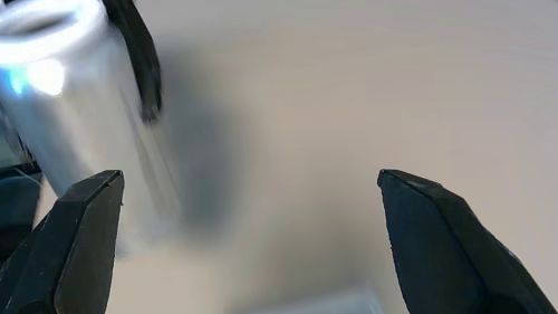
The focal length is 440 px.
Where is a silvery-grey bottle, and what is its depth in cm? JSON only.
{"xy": [63, 82], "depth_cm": 15.4}
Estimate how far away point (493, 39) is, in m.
0.485
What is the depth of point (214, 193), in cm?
37.4
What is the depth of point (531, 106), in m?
0.401
